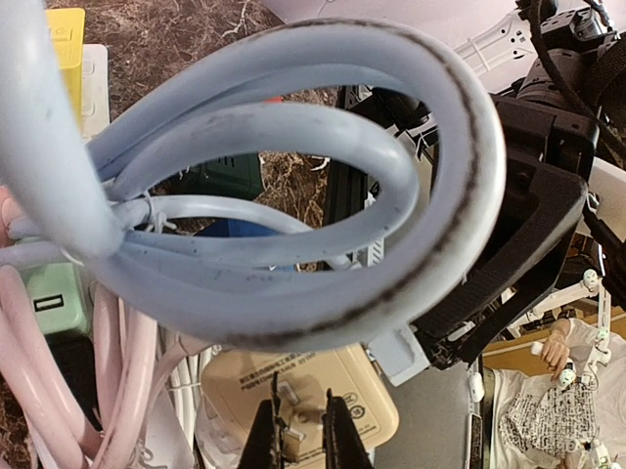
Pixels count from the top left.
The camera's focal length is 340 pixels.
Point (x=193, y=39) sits 346 mm from the camera.
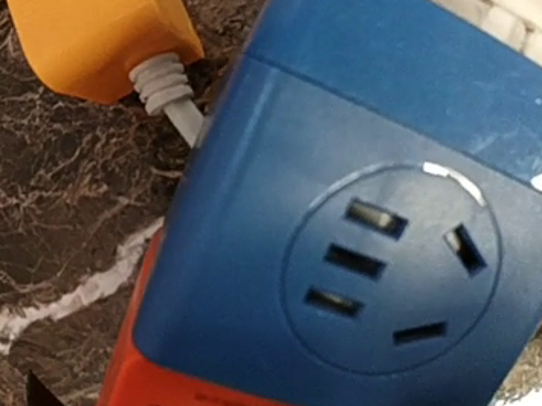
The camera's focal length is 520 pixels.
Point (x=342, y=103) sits 66 mm from the camera.
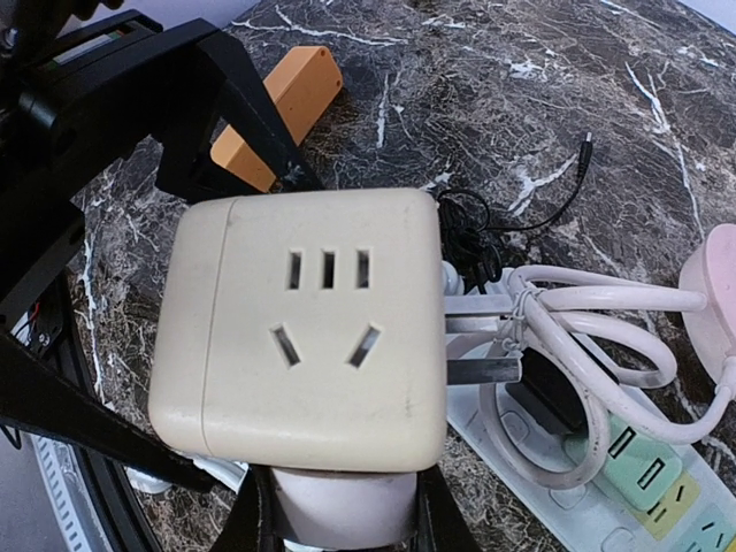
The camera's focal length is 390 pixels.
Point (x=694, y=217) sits 192 mm from the camera.
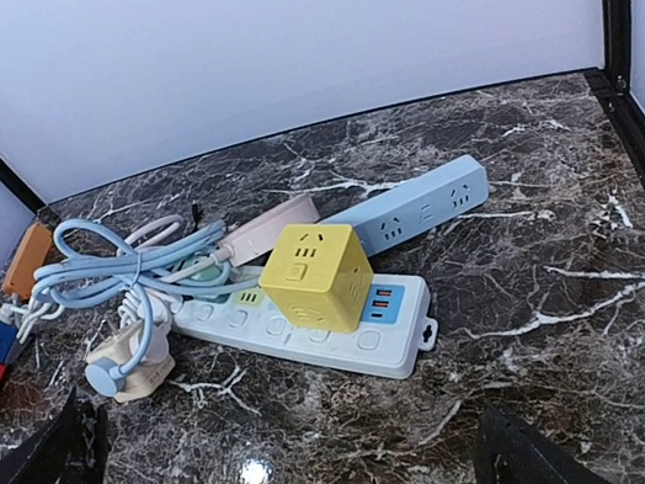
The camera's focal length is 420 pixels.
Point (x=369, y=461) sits 277 mm from the camera.
